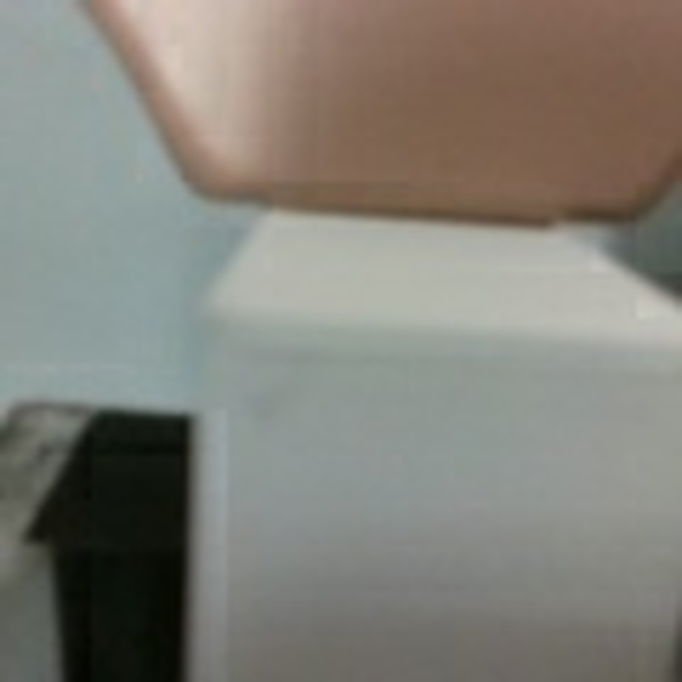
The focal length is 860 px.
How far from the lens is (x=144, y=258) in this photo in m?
0.279

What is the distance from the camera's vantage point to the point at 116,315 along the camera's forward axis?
283 millimetres

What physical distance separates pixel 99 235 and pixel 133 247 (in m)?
0.011

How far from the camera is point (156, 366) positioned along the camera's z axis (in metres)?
0.288

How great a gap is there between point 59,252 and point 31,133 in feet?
0.120

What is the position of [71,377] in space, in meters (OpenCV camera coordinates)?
(-0.099, 0.003, 0.288)

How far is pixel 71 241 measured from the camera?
276mm

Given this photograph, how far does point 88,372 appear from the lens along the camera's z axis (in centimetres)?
28.7

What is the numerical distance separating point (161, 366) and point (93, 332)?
0.080 ft

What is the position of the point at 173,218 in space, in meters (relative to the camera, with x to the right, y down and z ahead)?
(-0.063, -0.048, 0.278)

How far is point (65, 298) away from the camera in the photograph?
11.04 inches

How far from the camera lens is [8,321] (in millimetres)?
281

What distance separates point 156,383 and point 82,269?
44 millimetres

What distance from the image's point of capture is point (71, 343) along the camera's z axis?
285 millimetres

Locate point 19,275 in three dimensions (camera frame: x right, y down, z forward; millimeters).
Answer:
(-111, -29, 277)

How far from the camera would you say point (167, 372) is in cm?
28.9

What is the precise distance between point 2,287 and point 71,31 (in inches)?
3.24
